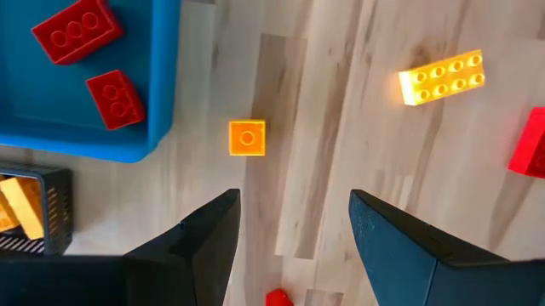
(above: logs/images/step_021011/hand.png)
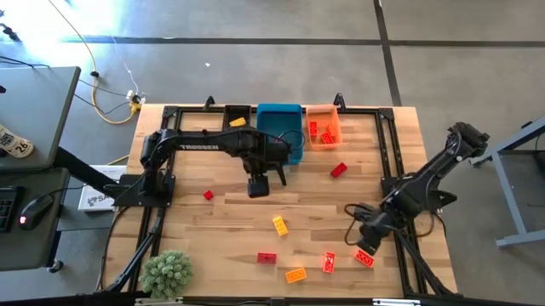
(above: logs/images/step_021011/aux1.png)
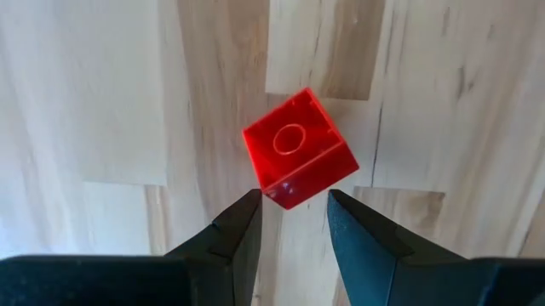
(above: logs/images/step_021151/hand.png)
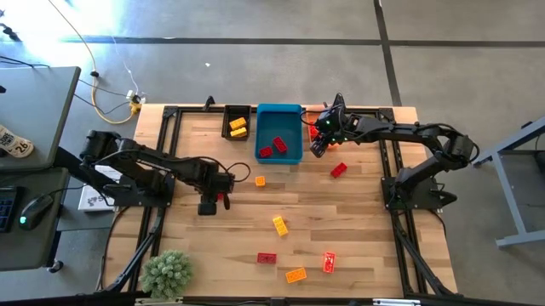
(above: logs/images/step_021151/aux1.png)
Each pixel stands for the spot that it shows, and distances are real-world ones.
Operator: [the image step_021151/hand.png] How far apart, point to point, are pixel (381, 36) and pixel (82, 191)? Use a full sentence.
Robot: Pixel (381, 36) and pixel (82, 191) are 6.1 inches apart.
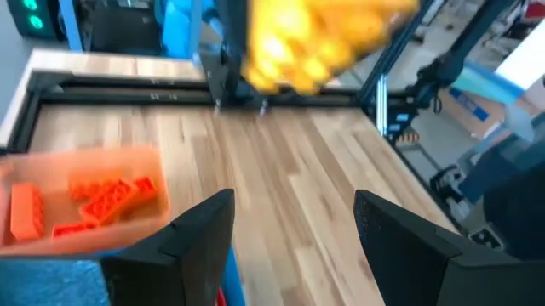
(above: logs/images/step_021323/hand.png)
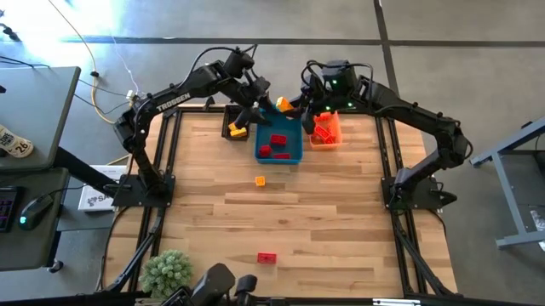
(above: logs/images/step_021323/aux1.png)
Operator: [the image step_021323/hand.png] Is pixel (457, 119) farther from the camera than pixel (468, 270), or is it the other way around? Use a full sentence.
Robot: Ranking pixel (457, 119) and pixel (468, 270) by depth, the farther comes out as pixel (457, 119).
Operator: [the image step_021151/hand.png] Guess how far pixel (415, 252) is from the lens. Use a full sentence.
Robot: The distance from the camera to pixel (415, 252) is 2.3 inches.
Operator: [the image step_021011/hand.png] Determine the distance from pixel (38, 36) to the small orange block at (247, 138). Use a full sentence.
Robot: The distance from pixel (38, 36) to the small orange block at (247, 138) is 7.8 inches.
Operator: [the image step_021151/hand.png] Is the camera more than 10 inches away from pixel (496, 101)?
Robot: nope
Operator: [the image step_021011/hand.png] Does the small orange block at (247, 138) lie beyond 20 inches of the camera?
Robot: nope
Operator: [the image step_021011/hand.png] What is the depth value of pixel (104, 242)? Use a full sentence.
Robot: Pixel (104, 242) lies at roughly 12.3 inches from the camera.
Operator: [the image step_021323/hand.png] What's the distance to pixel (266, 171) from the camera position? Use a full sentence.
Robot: The distance between the lens and pixel (266, 171) is 20.9 inches.
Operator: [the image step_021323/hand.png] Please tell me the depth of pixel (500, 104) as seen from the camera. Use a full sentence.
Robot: Looking through the camera, pixel (500, 104) is about 113.9 inches away.
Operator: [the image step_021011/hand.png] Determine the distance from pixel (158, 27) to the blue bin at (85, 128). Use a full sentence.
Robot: distance from pixel (158, 27) to the blue bin at (85, 128) is roughly 5.9 inches
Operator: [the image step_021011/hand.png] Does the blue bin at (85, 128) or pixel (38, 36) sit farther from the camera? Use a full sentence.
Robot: Out of the blue bin at (85, 128) and pixel (38, 36), the one further from the camera is the blue bin at (85, 128).
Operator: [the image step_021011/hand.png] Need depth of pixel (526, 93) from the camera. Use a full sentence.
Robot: In camera coordinates, pixel (526, 93) has a depth of 10.5 inches.
